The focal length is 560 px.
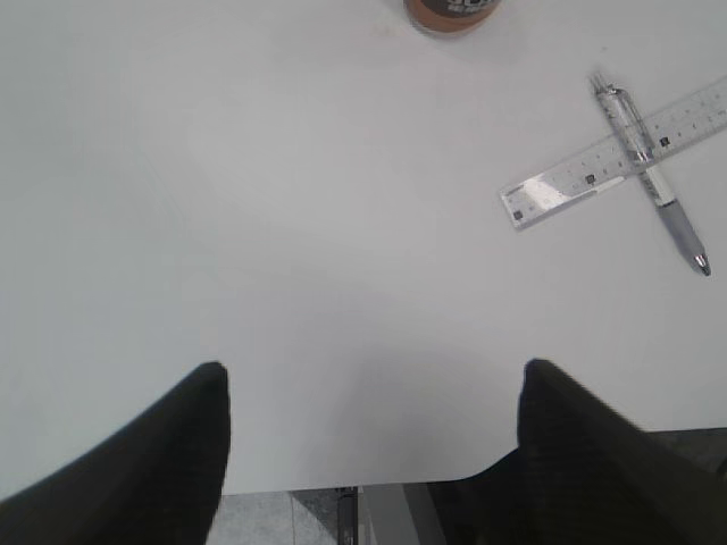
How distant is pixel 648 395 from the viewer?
371 mm

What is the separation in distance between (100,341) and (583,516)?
32.4 cm

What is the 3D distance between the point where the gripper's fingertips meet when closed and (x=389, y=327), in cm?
23.8

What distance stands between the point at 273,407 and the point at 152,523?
28.2cm

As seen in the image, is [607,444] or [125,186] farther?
[125,186]

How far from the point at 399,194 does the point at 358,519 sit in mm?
729

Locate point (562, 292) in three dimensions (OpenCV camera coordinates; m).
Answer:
(0.128, 0.024, 0.364)

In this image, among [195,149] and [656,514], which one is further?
[195,149]

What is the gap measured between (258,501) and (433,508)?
1.418ft

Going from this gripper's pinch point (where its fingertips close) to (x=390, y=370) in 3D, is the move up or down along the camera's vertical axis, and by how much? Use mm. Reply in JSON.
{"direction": "down", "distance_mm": 43}

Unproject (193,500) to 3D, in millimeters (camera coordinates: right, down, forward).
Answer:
(-30, 43, 98)

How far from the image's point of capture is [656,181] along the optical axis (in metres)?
0.35

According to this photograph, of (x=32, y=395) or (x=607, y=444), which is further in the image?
(x=32, y=395)

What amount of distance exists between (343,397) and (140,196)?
0.18 metres

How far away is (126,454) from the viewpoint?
0.08m

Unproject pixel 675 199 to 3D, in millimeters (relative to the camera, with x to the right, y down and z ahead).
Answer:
(196, -35, 356)

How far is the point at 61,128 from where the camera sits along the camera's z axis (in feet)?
1.11

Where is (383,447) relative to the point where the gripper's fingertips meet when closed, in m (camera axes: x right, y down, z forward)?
(0.010, 0.093, 0.242)

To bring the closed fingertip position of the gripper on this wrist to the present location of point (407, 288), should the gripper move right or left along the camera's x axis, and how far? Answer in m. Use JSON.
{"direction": "right", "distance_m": 0.025}

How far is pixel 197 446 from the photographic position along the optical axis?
0.326ft

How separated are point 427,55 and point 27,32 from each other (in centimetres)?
23.9

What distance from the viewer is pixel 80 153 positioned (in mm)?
339

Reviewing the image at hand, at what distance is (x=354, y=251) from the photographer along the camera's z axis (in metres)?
0.35

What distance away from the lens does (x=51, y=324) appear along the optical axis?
0.34m

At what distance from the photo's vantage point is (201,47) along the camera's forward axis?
34.0cm
